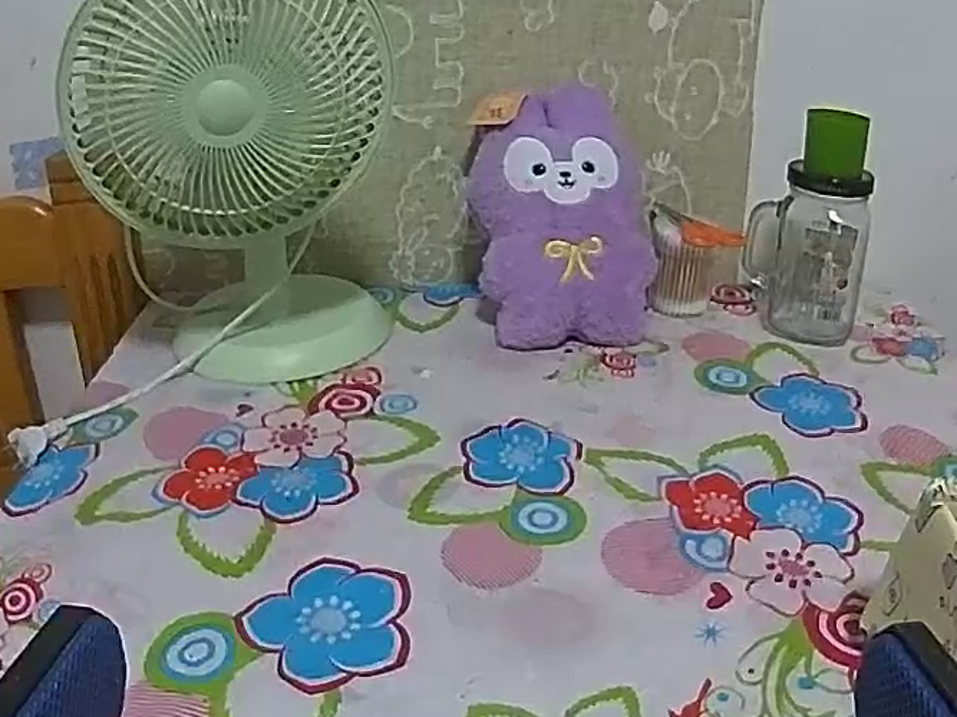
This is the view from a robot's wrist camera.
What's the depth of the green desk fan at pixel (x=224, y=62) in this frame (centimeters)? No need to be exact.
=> around 50 cm
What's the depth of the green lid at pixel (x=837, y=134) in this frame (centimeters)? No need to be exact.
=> around 63 cm
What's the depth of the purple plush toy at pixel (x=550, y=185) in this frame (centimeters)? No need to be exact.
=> around 67 cm
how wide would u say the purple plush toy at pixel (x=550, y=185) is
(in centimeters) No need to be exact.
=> around 13 cm
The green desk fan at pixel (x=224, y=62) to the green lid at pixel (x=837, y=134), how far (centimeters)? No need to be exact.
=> around 45 cm
